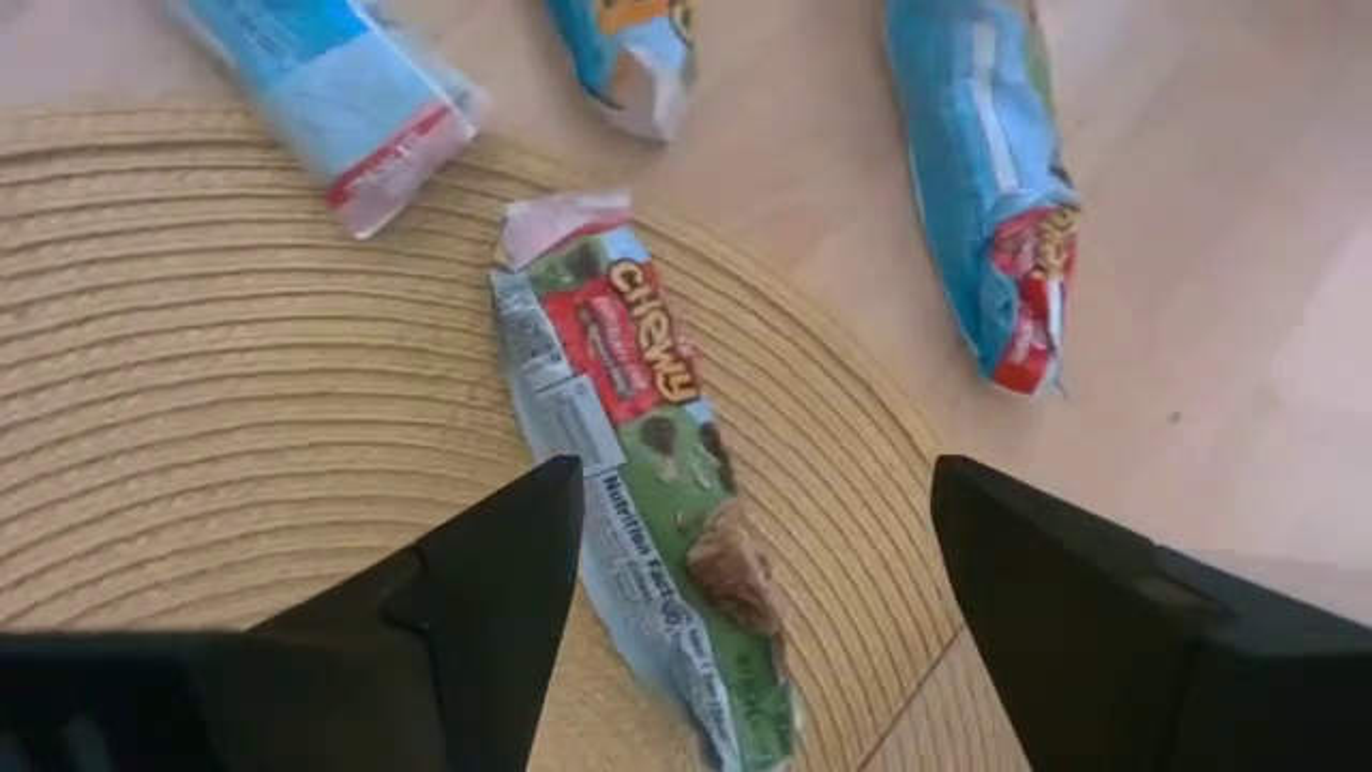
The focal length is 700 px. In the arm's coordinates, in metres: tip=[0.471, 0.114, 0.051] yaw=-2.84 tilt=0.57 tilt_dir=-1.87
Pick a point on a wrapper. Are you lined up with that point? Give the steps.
Wrapper: pixel (612, 406)
Going straight down, the gripper lands at: (688, 491)
Error right in the image ≈ -0.015 m
Error up in the image ≈ 0.016 m
Image right, in the arm's axes = (cos(yaw), sin(yaw)) = (cos(-2.84), sin(-2.84)) = (-0.955, -0.297)
Image up, in the arm's axes = (-sin(yaw), cos(yaw)) = (0.297, -0.955)
Move = error right × image right + error up × image up = -0.015 × (-0.955, -0.297) + 0.016 × (0.297, -0.955) = (0.019, -0.011) m
New position = tip + move = (0.471, 0.114) + (0.019, -0.011) = (0.490, 0.103) m
Length of the move = √(0.019² + (-0.011)²) = 0.022 m
Lined up (within 0.02 m)? 0.022 ≥ 0.02, so no
